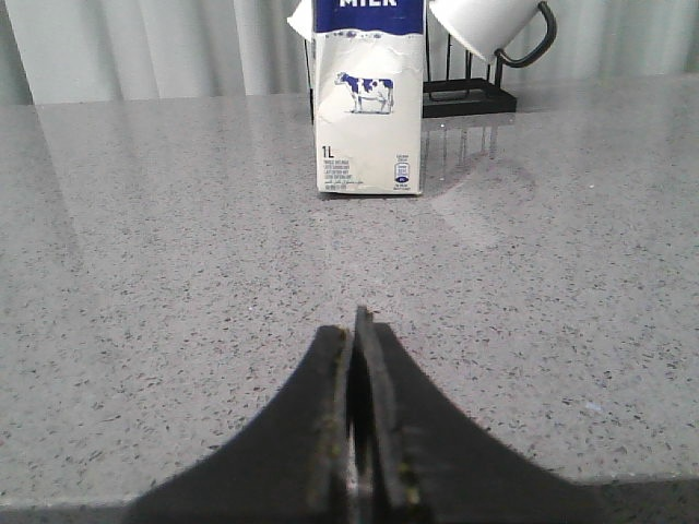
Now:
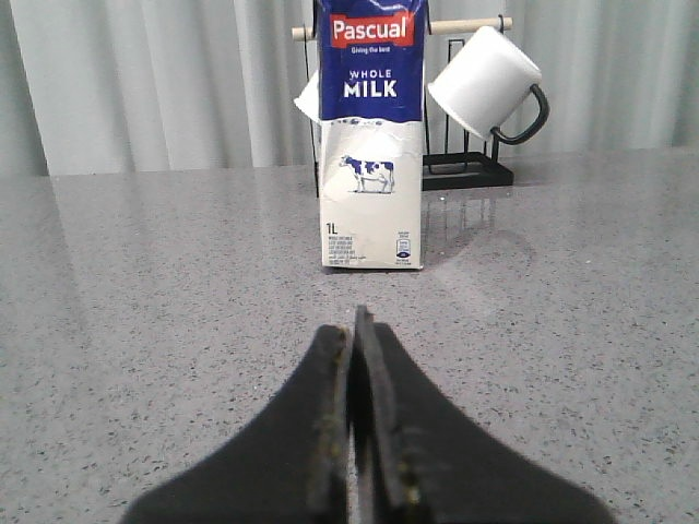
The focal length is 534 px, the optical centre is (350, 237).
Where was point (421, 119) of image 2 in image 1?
[422, 35]
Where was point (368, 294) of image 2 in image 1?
[365, 219]
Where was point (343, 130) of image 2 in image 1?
[339, 44]
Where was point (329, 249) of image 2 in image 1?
[325, 174]
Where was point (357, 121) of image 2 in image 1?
[354, 34]
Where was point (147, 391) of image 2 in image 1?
[140, 312]
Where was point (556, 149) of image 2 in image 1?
[562, 75]
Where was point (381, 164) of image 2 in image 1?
[380, 81]
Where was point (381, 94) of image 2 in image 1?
[380, 3]
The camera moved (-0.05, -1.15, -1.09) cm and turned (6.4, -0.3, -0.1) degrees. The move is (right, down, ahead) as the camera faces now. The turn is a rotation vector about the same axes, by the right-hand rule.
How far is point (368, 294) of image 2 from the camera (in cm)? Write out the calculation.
Match in image 1: (365, 219)
Lens distortion: small
With the camera's turn undone = (365, 219) rotated by (-6.4, 0.3, 0.1) degrees = (368, 279)
Disparity in y = 279 − 294 = -15 px
Pixels from centre = 279 − 237 = 42 px
Depth = (focal length × move down − pixels from centre × move ahead) ÷ disparity = (534 × (-1.15) − 42 × (-1.09)) ÷ (-15) = (-614.1 − (-45.78)) ÷ (-15) = -568.32 ÷ (-15) = 37.9 cm
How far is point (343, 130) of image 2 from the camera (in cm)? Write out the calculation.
Match in image 1: (339, 44)
Lens distortion: small
With the camera's turn undone = (339, 44) rotated by (-6.4, 0.3, 0.1) degrees = (342, 109)
Disparity in y = 109 − 130 = -21 px
Pixels from centre = 109 − 237 = -128 px
Depth = (focal length × move down − pixels from centre × move ahead) ÷ disparity = (534 × (-1.15) − (-128) × (-1.09)) ÷ (-21) = (-614.1 − 139.52) ÷ (-21) = -753.62 ÷ (-21) = 35.9 cm
